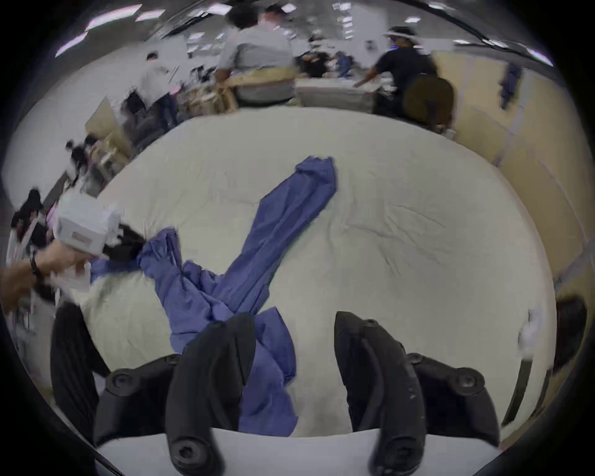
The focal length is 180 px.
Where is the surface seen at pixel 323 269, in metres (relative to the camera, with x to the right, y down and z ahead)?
(0.035, 0.042, 0.240)

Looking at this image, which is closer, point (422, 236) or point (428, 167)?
point (422, 236)

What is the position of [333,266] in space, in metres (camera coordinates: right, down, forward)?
(0.050, 0.039, 0.241)

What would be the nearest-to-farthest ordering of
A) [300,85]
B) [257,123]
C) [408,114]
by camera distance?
1. [257,123]
2. [408,114]
3. [300,85]

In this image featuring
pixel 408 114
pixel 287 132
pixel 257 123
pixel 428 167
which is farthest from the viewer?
pixel 408 114

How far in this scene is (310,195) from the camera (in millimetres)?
314

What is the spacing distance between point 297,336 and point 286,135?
1.795ft

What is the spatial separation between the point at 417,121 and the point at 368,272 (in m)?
1.32

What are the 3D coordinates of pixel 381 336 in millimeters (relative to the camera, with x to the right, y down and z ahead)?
(40, 46, 69)

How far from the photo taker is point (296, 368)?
168mm

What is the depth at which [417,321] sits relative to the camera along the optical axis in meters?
0.18

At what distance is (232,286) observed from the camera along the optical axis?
22.4 centimetres

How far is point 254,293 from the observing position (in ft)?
0.72

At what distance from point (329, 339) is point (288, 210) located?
0.688 ft

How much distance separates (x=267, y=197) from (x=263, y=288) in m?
0.18

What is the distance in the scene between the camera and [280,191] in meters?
0.33

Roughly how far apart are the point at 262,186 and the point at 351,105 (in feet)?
5.45

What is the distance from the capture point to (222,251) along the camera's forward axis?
0.872 feet

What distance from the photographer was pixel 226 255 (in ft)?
0.85

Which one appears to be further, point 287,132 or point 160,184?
point 287,132

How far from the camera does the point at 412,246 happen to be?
24.9 cm

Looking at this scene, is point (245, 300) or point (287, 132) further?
point (287, 132)

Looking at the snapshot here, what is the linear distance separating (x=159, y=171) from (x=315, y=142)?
1.759 ft
